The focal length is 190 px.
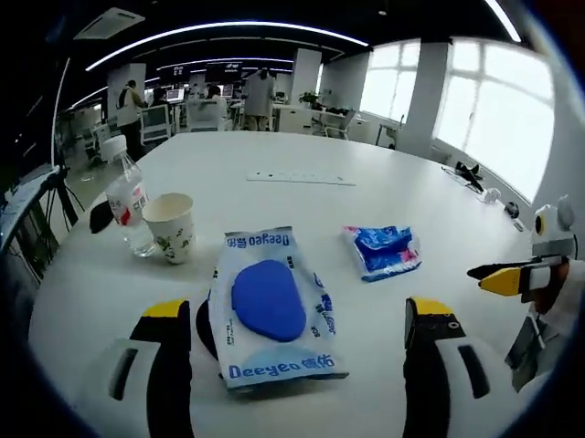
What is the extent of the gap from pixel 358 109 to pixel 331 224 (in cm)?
471.4

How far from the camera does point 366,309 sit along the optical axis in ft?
0.709

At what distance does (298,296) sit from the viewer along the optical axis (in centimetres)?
20.2

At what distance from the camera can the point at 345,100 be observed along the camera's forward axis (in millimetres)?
4475

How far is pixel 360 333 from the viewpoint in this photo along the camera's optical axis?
0.188 meters

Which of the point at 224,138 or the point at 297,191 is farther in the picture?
the point at 224,138

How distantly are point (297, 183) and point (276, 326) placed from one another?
0.362 metres

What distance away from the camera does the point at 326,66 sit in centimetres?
523.8

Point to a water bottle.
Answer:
[127, 203]

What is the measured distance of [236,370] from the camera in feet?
0.358

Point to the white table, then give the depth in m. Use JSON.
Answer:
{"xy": [302, 196], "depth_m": 0.425}

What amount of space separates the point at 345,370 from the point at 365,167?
26.02 inches

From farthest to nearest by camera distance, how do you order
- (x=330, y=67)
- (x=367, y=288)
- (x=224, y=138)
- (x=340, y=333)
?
1. (x=330, y=67)
2. (x=224, y=138)
3. (x=367, y=288)
4. (x=340, y=333)

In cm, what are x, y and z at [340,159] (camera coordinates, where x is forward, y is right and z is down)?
(69.9, 16.0, -22.3)

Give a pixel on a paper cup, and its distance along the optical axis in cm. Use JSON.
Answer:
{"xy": [171, 226], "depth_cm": 18.9}

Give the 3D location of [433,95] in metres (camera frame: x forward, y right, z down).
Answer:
(1.852, 1.973, -1.789)

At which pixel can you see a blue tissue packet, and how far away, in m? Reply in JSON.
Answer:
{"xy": [383, 250], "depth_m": 0.290}

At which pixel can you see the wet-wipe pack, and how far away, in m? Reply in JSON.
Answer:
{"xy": [271, 306], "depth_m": 0.181}

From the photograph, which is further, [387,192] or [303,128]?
[303,128]

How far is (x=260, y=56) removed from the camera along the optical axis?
13.771 feet

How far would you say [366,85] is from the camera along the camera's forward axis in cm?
354.5

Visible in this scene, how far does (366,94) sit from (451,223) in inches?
176.86
